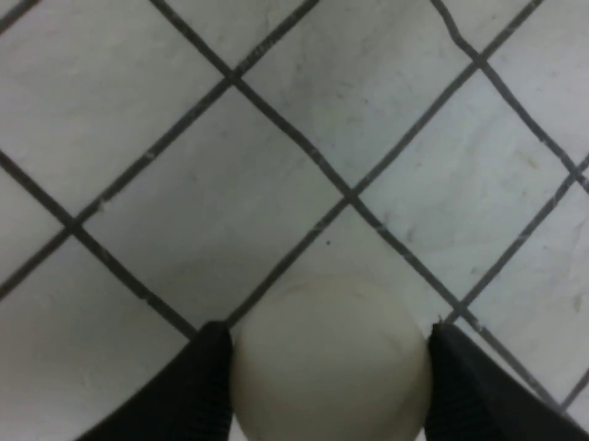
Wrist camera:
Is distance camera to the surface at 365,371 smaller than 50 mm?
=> No
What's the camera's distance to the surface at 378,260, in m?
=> That's 0.132 m.
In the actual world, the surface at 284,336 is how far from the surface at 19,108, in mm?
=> I'd say 74 mm.
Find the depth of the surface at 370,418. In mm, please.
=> Around 94 mm.
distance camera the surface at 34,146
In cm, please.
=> 12.0 cm from the camera.
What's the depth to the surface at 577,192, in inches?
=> Close to 5.6 in.
